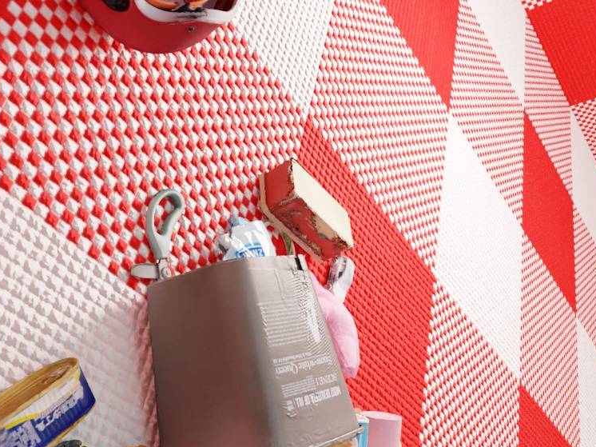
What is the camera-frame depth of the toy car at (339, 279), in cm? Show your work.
Edge pixels: (347, 256), (338, 300)
Physical span across the line of sight ≈ 7.3 cm
Span in pixels = √((347 - 338)² + (300 - 256)²) = 45 px
Focal length ≈ 730 px
Depth = focal length · physical span / span in pixels = 730 · 7.3 / 45 = 118.4 cm
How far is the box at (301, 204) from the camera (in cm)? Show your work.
Edge pixels: (265, 173), (344, 251)
Physical span across the line of sight ≈ 17.0 cm
Span in pixels = √((344 - 265)² + (251 - 173)²) = 111 px
Depth = focal length · physical span / span in pixels = 730 · 17.0 / 111 = 111.8 cm
